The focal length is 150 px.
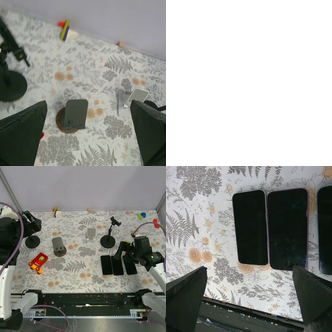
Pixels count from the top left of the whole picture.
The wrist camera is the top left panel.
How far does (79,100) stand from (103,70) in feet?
0.882

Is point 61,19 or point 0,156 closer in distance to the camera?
point 0,156

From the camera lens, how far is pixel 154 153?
0.301 feet

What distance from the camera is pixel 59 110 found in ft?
1.717

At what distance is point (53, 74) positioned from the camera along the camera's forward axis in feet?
1.870

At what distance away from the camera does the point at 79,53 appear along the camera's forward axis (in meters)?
0.650

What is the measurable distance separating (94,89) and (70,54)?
6.97 inches

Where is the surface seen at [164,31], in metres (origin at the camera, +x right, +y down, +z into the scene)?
(0.373, -0.233, 0.657)

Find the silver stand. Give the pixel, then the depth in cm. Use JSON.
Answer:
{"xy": [140, 94], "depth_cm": 53.6}

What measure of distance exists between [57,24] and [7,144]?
2.191 ft

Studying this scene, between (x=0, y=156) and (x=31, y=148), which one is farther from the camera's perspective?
(x=31, y=148)

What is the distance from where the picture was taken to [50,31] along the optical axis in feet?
2.116

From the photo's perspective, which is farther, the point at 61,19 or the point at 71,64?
the point at 61,19

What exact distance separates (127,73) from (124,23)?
0.225 m

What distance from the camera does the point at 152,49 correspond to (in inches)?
30.42

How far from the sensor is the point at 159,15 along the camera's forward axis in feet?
1.917

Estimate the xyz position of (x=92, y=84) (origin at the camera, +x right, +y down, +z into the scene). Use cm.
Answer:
(4.0, 0.5, 60.8)

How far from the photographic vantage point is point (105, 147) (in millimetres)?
524
